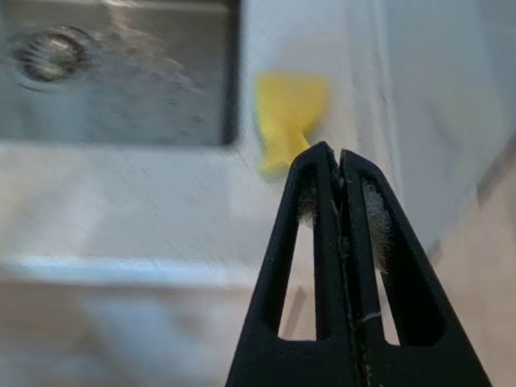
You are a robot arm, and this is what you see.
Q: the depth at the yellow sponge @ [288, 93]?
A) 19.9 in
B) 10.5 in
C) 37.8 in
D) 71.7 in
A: A
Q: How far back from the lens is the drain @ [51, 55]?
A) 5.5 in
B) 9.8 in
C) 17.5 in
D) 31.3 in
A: D
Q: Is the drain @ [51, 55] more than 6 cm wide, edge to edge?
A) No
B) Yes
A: B
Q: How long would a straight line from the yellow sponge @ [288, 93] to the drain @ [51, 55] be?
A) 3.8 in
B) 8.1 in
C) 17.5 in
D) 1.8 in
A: C
